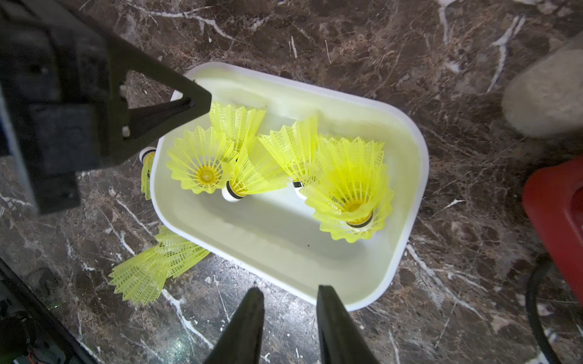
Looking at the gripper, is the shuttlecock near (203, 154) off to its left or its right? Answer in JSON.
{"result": "left"}
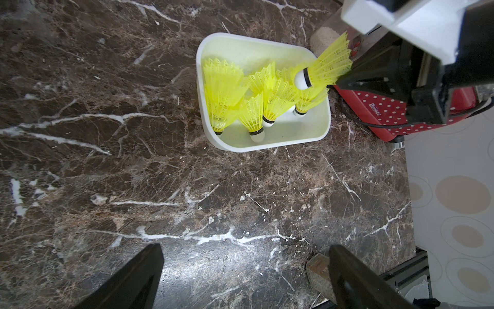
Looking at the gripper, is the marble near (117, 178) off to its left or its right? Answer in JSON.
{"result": "left"}
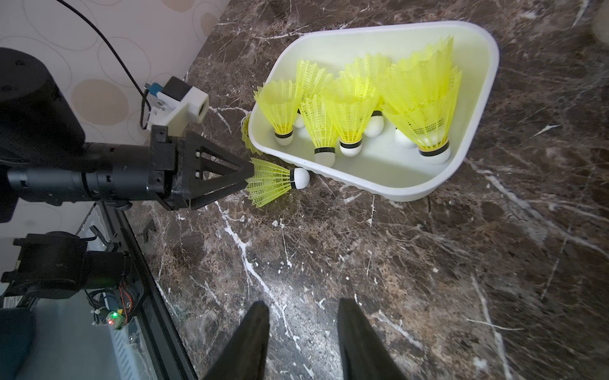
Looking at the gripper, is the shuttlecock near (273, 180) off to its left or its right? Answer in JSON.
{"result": "left"}
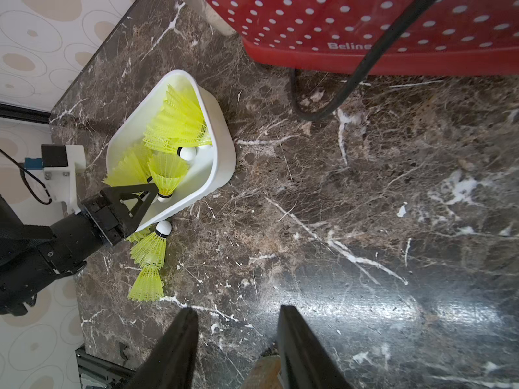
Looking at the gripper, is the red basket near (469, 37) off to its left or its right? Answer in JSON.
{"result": "right"}
